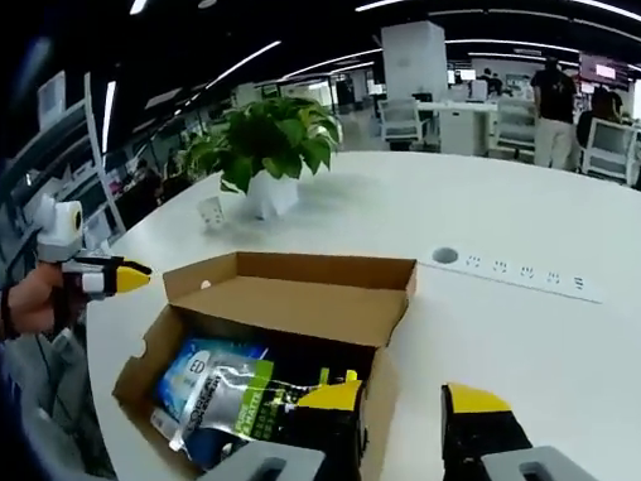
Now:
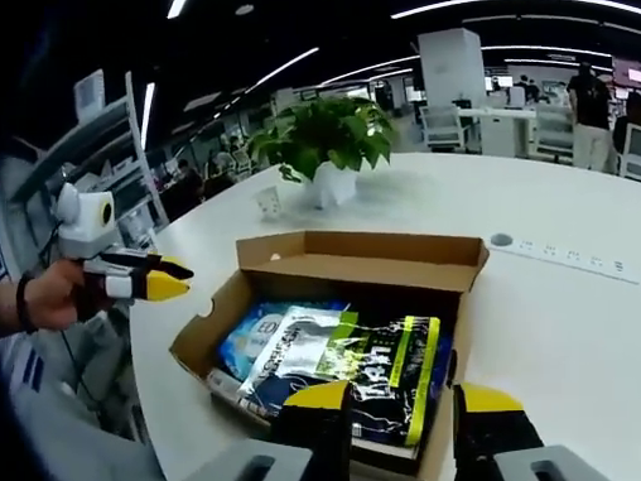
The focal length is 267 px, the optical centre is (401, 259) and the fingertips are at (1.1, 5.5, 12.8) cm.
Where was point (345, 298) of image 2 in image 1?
[263, 342]
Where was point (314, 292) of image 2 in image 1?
[239, 329]
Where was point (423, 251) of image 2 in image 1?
[353, 275]
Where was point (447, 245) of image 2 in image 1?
[378, 268]
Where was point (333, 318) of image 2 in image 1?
[251, 367]
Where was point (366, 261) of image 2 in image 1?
[294, 289]
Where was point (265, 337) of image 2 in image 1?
[195, 379]
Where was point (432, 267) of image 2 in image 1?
[361, 292]
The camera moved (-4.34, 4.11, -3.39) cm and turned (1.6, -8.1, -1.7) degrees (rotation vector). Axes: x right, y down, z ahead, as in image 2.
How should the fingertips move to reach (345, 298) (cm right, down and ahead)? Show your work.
Match in image 1: (263, 342)
Lens distortion: too large to triangulate
Depth ≈ 27.0 cm
Right of the camera ≈ -5.9 cm
Down from the camera ≈ 4.1 cm
From the fingertips = (right, down, depth) - fingertips = (-5.9, 4.1, 27.0) - (1.1, 5.5, 12.8) = (-7.0, -1.4, 14.2) cm
Would closing now pinch that exact spot? no
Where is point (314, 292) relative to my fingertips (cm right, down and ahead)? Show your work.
Match in image 1: (239, 329)
Lens distortion: too large to triangulate
Depth ≈ 28.3 cm
Right of the camera ≈ -9.6 cm
Down from the camera ≈ 3.7 cm
From the fingertips = (right, down, depth) - fingertips = (-9.6, 3.7, 28.3) - (1.1, 5.5, 12.8) = (-10.7, -1.8, 15.5) cm
Would closing now pinch that exact spot? no
